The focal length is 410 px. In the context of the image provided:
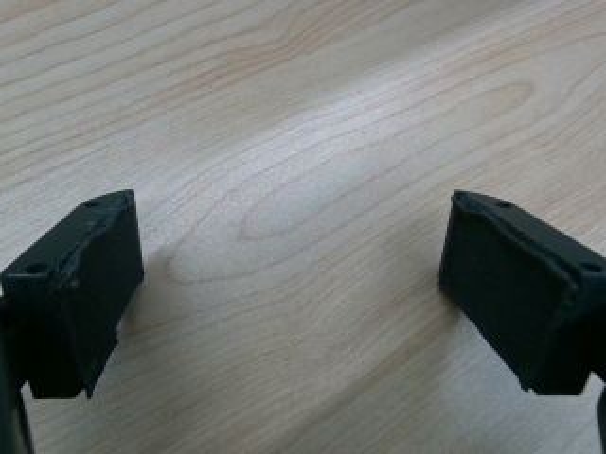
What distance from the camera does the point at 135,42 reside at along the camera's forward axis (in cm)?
13.4

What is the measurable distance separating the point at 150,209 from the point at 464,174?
0.292 feet

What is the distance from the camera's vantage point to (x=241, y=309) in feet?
0.328

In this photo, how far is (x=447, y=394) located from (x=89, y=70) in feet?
0.456

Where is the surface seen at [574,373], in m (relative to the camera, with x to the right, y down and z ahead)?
(0.046, 0.025, 0.074)

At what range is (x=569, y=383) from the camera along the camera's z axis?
2.93 inches

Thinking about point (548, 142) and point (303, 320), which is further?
point (548, 142)

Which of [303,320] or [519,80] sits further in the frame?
[519,80]

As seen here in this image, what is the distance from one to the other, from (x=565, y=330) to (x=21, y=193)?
0.128 meters

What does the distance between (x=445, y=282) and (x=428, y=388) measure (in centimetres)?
2.5

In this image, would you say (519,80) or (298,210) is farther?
(519,80)

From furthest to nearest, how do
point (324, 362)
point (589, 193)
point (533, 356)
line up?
point (589, 193)
point (324, 362)
point (533, 356)

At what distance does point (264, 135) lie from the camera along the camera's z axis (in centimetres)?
12.2

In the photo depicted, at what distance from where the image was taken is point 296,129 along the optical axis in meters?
0.124

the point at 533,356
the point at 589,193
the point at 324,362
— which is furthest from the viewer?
the point at 589,193

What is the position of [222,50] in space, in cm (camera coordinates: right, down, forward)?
(-2.7, -5.9, 13.5)

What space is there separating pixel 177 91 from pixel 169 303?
6.8 centimetres

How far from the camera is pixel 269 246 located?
107 millimetres

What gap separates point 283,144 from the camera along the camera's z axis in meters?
0.121

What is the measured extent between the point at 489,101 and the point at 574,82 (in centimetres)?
3.1

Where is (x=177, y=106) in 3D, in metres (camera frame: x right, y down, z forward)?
(-0.039, -0.037, 0.124)

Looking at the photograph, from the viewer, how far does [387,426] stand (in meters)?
0.093

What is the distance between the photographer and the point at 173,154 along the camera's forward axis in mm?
116
